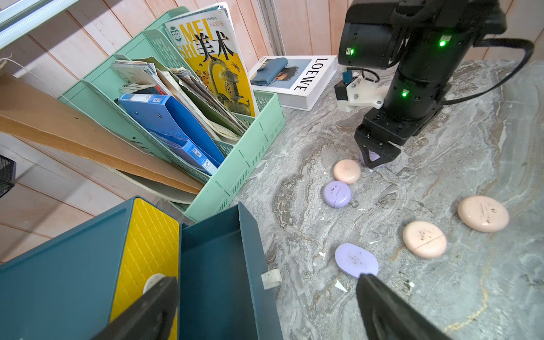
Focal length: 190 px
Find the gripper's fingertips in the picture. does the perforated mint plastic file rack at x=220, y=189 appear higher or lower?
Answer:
higher
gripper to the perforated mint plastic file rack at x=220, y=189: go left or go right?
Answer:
left
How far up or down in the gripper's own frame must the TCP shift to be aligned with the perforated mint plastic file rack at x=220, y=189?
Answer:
119 mm down
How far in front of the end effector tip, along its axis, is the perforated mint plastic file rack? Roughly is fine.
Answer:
279 mm
